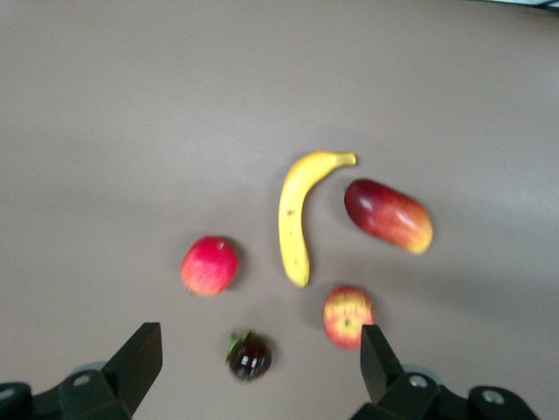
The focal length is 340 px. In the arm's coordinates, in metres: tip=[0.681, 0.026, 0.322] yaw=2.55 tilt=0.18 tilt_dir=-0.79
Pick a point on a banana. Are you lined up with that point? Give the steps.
Banana: pixel (313, 166)
Going straight down, the gripper lands at: (314, 245)
Error right in the picture ≈ 0.003 m
Error up in the picture ≈ 0.107 m
Picture right, in the arm's axes = (cos(yaw), sin(yaw)) = (cos(2.55), sin(2.55)) = (-0.830, 0.558)
Picture up, in the arm's axes = (-sin(yaw), cos(yaw)) = (-0.558, -0.830)
Move = error right × picture right + error up × picture up = 0.003 × (-0.830, 0.558) + 0.107 × (-0.558, -0.830) = (-0.062, -0.087) m
Goal = tip + move = (0.681, 0.026) + (-0.062, -0.087) = (0.619, -0.061) m
Length of the move = √((-0.062)² + (-0.087)²) = 0.107 m
Lined up (within 0.02 m)? 0.107 ≥ 0.02, so no
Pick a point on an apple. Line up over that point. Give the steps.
Apple: pixel (348, 306)
Going straight down, the gripper lands at: (314, 245)
Error right in the picture ≈ 0.045 m
Error up in the picture ≈ -0.067 m
Picture right, in the arm's axes = (cos(yaw), sin(yaw)) = (cos(2.55), sin(2.55)) = (-0.830, 0.558)
Picture up, in the arm's axes = (-sin(yaw), cos(yaw)) = (-0.558, -0.830)
Move = error right × picture right + error up × picture up = 0.045 × (-0.830, 0.558) + (-0.067) × (-0.558, -0.830) = (0.000, 0.081) m
Goal = tip + move = (0.681, 0.026) + (0.000, 0.081) = (0.681, 0.107) m
Length of the move = √(0.000² + 0.081²) = 0.081 m
Lined up already (within 0.02 m)? 0.081 ≥ 0.02, so no
